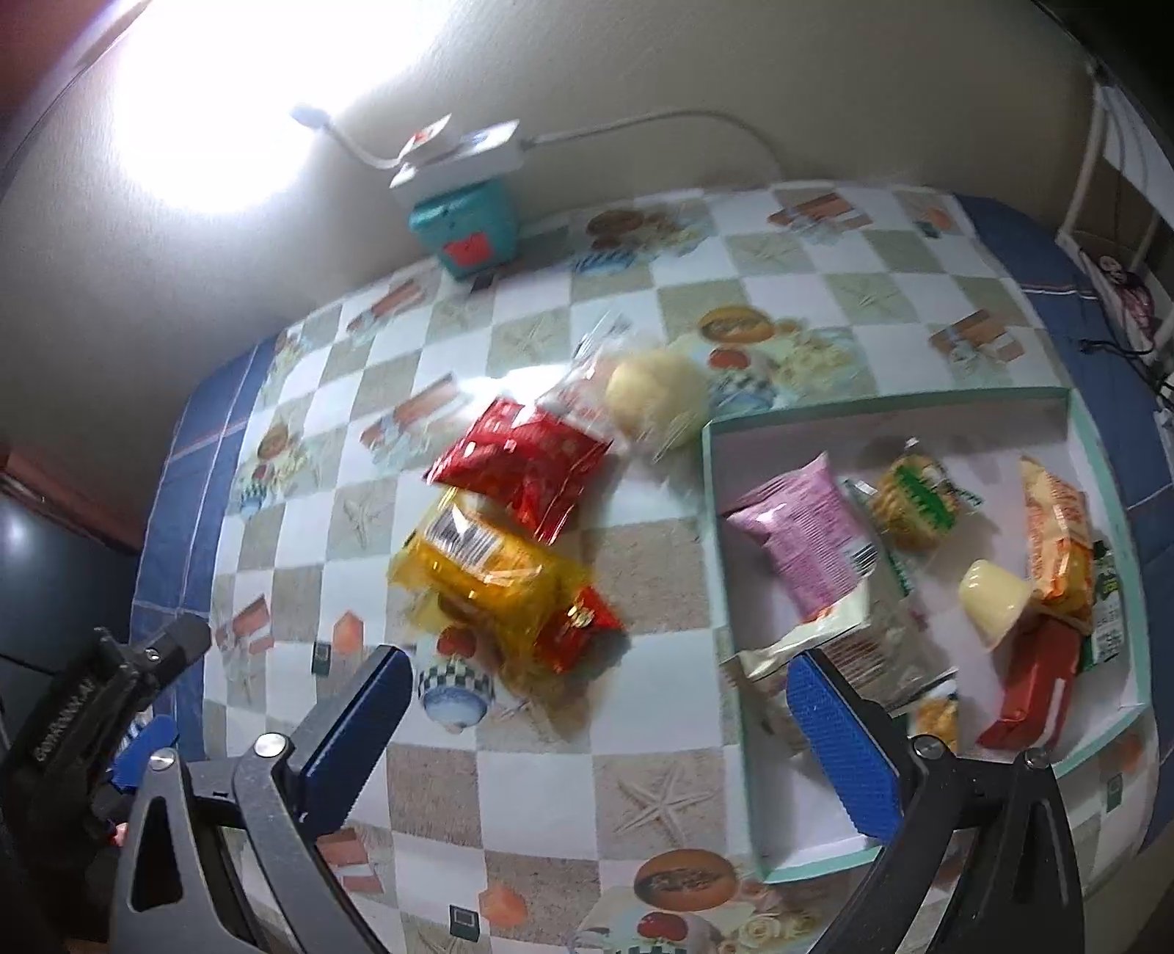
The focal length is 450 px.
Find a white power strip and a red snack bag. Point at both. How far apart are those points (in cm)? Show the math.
White power strip: at (459, 151), depth ≈ 25.9 cm
Red snack bag: at (525, 463), depth ≈ 23.8 cm
Difference in the image plane ≈ 27.3 cm
Depth difference = 25.9 - 23.8 = 2.1 cm
Total distance = √(difference in the image plane² + depth difference²) = √(27.3² + 2.1²) = 27.4 cm
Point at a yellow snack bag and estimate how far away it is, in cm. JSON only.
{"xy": [489, 569], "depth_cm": 22.0}
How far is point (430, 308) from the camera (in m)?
0.372
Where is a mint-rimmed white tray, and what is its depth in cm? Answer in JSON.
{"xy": [716, 529], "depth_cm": 20.6}
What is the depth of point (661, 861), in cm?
18.1
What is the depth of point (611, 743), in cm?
21.1
